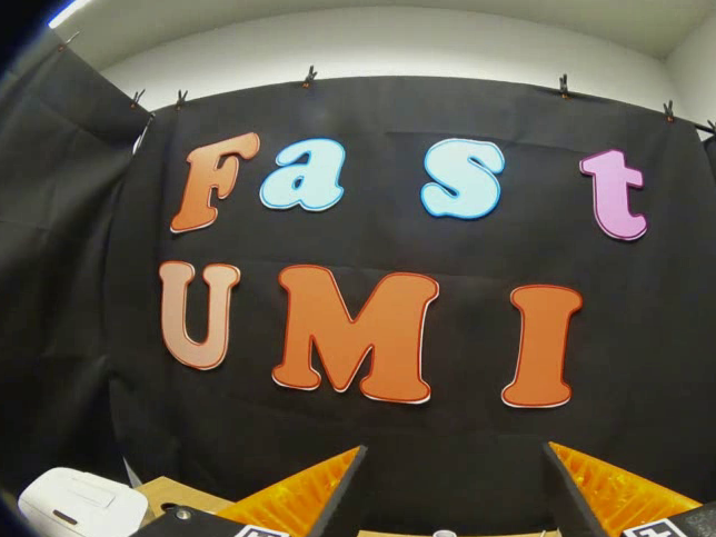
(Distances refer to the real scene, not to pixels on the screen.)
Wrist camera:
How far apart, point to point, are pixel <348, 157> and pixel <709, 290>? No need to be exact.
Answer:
About 101 centimetres
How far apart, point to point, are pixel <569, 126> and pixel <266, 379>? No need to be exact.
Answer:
About 105 centimetres
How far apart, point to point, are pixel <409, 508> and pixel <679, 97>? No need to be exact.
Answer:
About 255 centimetres
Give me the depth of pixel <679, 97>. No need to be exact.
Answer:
About 119 centimetres
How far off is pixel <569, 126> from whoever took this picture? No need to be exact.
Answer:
About 77 centimetres
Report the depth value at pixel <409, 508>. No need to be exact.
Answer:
About 63 centimetres
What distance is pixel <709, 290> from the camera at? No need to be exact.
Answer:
About 57 centimetres
